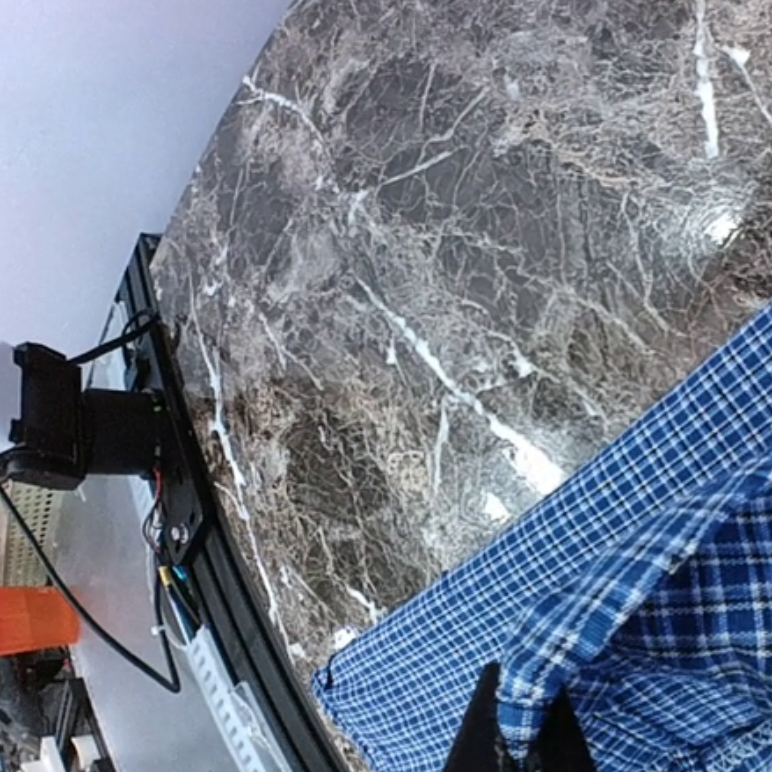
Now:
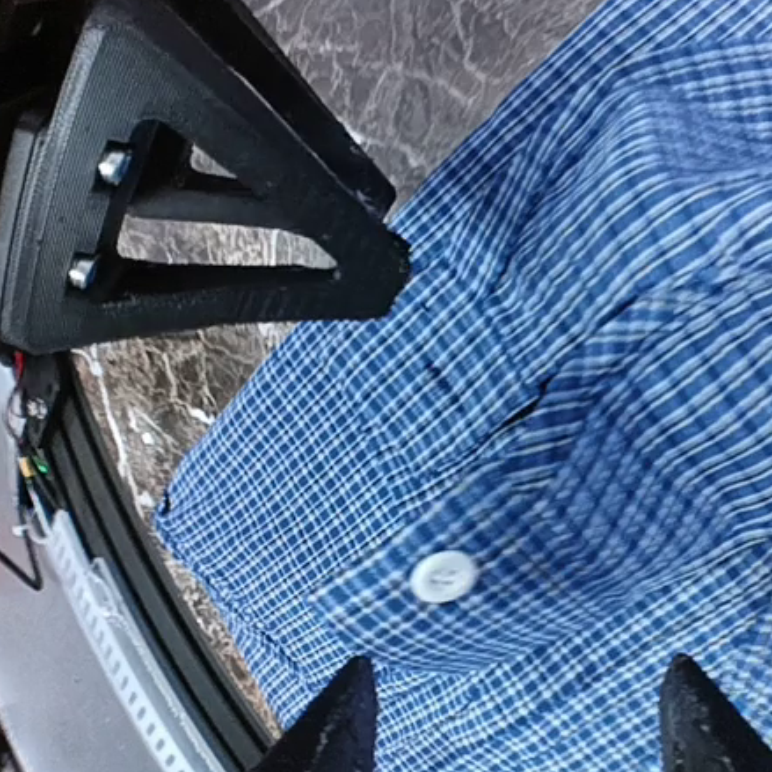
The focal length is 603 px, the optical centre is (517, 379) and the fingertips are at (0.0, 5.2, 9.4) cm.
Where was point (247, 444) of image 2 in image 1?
[415, 653]
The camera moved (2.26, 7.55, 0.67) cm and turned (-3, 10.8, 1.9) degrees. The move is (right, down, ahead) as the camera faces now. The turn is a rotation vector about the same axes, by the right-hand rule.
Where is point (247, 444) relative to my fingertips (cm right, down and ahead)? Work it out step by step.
Same point in image 1: (415, 653)
Lens distortion: too large to triangulate
Depth ≈ 20.9 cm
Right of the camera ≈ -10.1 cm
Down from the camera ≈ 2.4 cm
From the fingertips = (right, down, depth) - fingertips = (-10.1, 2.4, 20.9) - (0.0, 5.2, 9.4) = (-10.1, -2.8, 11.5) cm
If I closed now, would that point be between the fingertips? no
